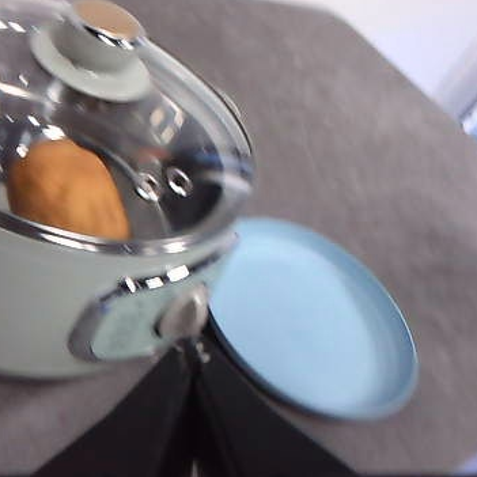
you're the gripper. is the orange-brown potato at (60, 185) less than 40 cm from your fingertips?

Yep

